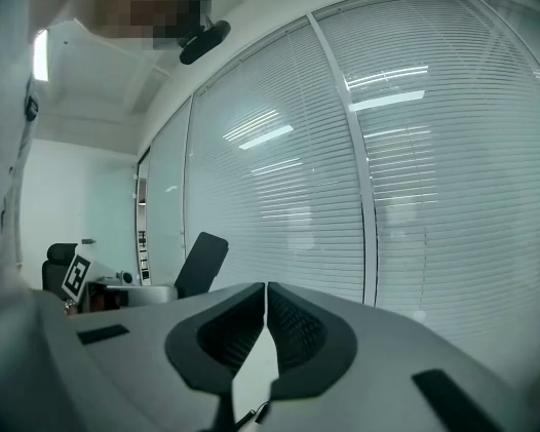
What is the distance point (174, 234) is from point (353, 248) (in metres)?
1.24

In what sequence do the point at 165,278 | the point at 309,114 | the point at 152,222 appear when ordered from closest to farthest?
the point at 309,114 < the point at 165,278 < the point at 152,222

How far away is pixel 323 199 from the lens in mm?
515

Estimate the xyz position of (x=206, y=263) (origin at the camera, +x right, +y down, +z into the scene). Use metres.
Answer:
(-0.079, 0.059, 0.182)

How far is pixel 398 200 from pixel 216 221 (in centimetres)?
81.8

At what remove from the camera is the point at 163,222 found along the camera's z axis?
1.27m

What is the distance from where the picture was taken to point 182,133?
1125 millimetres

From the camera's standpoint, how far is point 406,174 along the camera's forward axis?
362 millimetres

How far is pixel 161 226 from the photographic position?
4.279 ft

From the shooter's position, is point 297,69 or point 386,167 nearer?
point 386,167

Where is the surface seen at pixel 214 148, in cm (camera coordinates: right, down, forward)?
(-33.8, -40.7, 85.8)

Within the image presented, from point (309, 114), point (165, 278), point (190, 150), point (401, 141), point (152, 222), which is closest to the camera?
point (401, 141)

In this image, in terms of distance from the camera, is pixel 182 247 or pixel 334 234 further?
pixel 182 247

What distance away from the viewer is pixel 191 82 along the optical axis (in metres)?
1.11

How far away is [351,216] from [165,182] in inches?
59.31

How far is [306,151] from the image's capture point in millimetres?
546

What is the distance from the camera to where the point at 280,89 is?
1.974 ft

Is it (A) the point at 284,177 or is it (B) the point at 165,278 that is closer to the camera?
(A) the point at 284,177

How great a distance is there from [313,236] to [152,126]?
2631mm

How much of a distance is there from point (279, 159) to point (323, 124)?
0.22 m

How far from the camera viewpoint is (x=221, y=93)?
0.86 metres

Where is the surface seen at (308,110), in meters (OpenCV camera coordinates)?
(0.153, -0.420, 0.532)

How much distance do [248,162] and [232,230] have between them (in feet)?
1.11
